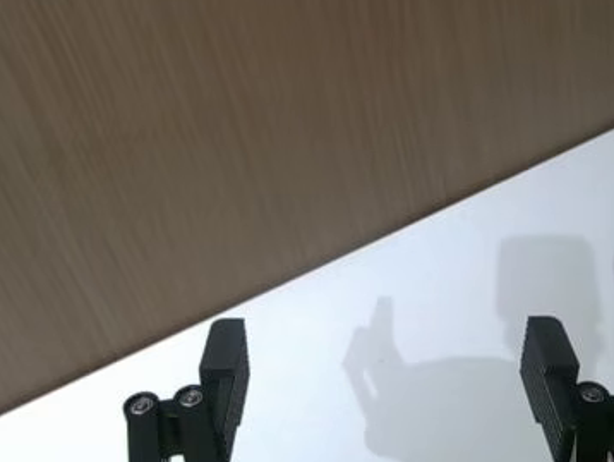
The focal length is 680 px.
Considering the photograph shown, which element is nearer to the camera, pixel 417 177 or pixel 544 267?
pixel 544 267

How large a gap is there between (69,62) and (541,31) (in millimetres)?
283

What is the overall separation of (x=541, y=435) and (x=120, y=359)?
0.235 meters

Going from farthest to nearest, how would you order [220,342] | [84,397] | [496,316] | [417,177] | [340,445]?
[417,177]
[84,397]
[496,316]
[340,445]
[220,342]

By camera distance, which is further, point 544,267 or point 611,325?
point 544,267

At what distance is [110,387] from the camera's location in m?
0.377

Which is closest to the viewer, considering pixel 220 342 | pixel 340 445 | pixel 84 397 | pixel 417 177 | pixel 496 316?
pixel 220 342

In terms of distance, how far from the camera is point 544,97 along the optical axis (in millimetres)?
442

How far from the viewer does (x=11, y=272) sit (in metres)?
0.354

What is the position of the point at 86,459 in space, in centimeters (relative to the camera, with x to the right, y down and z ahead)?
(-10.6, 11.0, 33.9)

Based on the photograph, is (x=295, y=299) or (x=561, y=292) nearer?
(x=561, y=292)

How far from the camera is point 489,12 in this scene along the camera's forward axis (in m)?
0.398

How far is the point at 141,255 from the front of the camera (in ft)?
1.238

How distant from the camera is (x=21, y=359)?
376 millimetres

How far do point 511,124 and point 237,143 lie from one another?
0.189 meters

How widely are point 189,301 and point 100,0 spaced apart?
0.568ft

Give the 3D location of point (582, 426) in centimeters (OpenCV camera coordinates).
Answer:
(5.9, 4.2, 14.3)

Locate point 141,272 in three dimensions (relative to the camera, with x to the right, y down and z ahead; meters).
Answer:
(-0.090, 0.022, 0.381)

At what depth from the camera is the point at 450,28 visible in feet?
1.287

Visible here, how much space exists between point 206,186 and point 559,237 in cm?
20.4

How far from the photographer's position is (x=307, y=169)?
1.296 feet

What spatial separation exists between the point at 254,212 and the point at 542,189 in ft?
0.612

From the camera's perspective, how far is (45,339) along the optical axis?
37.6 cm
